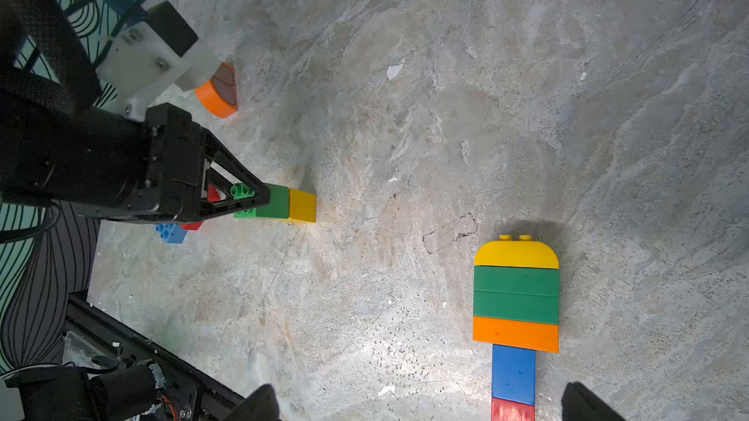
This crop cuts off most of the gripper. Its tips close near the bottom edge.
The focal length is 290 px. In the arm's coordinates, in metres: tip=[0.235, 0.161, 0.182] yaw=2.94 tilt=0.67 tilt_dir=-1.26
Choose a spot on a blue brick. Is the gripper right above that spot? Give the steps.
Blue brick: pixel (513, 360)
Where the gripper would land: (482, 325)
Gap right in the picture ≈ 0.023 m
Gap up in the picture ≈ -0.024 m
Picture right, in the arm's axes = (cos(yaw), sin(yaw)) = (cos(2.94), sin(2.94)) = (-0.980, 0.200)
Picture up, in the arm's axes = (-sin(yaw), cos(yaw)) = (-0.200, -0.980)
Move = gap right · picture right + gap up · picture up = 0.023 · (-0.980, 0.200) + (-0.024) · (-0.200, -0.980) = (-0.018, 0.028) m
Target = tip + move = (0.235, 0.161) + (-0.018, 0.028) = (0.217, 0.189) m
Length of the move = √((-0.018)² + 0.028²) = 0.033 m
Lined up (within 0.02 m)? 0.033 ≥ 0.02, so no
